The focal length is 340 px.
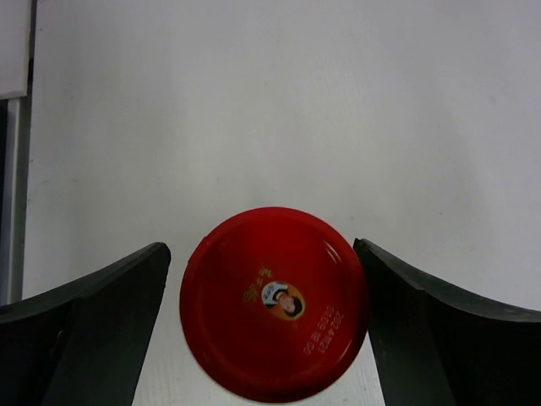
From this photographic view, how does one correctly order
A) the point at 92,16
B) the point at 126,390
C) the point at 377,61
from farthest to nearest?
1. the point at 92,16
2. the point at 377,61
3. the point at 126,390

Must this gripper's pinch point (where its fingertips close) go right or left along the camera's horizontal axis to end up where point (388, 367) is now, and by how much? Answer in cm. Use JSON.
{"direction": "right", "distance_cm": 4.3}

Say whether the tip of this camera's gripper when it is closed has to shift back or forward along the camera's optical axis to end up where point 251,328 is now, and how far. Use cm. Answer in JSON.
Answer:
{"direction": "back", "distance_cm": 4.2}

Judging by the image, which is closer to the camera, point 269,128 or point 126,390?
point 126,390

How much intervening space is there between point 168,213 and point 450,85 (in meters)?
0.259

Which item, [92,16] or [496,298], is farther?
[92,16]

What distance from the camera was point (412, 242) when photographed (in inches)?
9.76

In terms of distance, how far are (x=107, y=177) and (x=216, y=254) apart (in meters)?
0.199

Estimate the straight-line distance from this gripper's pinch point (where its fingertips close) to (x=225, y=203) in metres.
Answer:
0.118

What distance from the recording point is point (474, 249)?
0.245m

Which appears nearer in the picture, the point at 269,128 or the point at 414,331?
the point at 414,331

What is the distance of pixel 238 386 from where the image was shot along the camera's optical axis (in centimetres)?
10.3

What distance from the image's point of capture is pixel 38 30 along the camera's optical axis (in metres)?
0.313

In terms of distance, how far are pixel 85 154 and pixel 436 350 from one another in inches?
11.37

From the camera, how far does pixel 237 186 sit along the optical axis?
0.264 metres

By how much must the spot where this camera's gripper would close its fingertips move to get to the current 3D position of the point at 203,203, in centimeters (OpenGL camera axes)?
(-4.9, 2.1, -11.2)

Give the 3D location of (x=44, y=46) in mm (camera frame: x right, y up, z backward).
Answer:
(-212, 148, -308)

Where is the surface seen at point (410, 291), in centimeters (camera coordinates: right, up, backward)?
(3.7, -2.3, -8.9)

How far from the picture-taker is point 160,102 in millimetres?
288

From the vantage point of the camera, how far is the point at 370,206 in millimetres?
256

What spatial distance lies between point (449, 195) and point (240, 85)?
19.4 cm

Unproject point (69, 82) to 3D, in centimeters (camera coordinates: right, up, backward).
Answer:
(-18.1, 11.0, -29.6)

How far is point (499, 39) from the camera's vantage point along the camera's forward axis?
29.5 cm

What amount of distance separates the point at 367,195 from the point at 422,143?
0.065 meters

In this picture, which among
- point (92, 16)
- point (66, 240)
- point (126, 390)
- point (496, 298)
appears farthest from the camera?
point (92, 16)

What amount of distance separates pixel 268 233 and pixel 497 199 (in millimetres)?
226

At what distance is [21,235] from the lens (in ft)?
0.851
